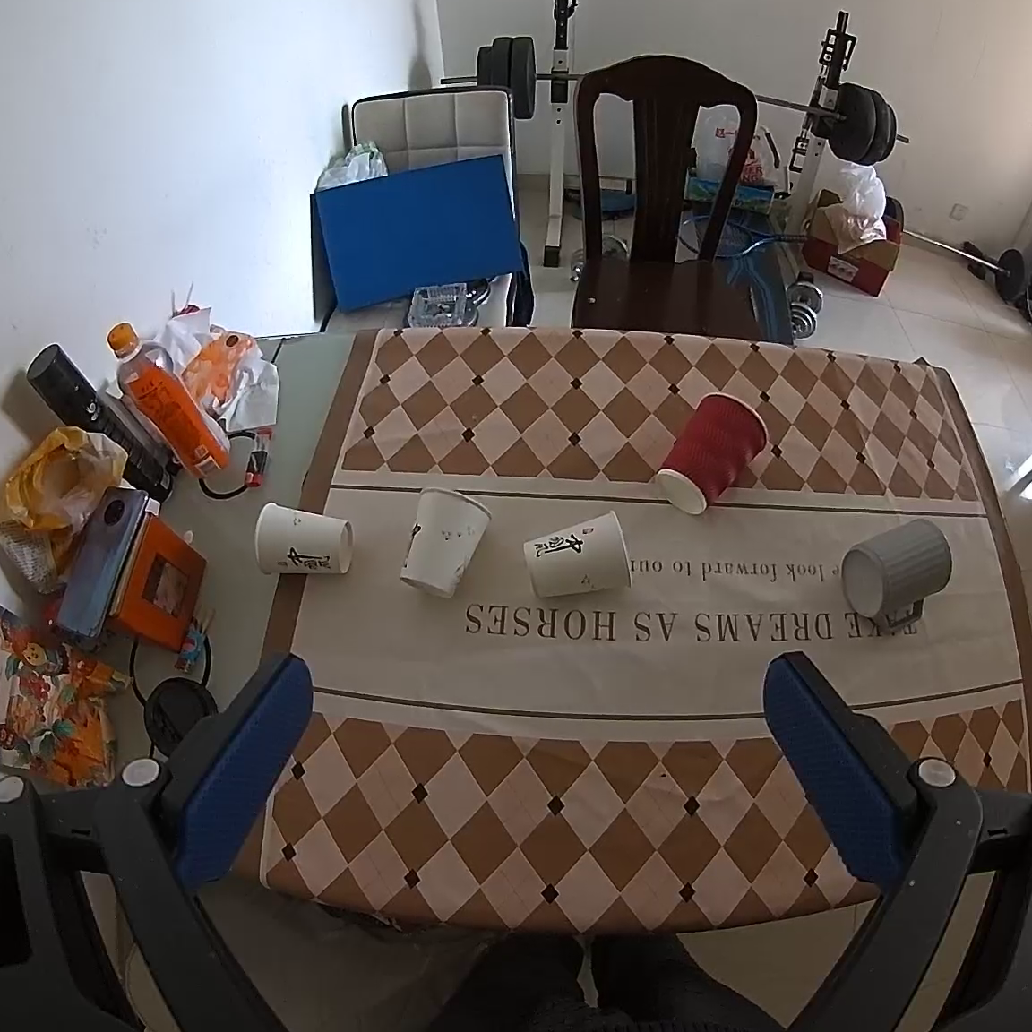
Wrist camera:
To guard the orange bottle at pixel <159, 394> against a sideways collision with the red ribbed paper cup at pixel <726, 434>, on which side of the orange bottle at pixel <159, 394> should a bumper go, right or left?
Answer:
Right.
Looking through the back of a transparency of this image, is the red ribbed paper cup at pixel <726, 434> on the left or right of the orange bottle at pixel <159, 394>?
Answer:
Left.
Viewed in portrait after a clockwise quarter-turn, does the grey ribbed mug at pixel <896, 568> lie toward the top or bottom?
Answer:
Bottom.
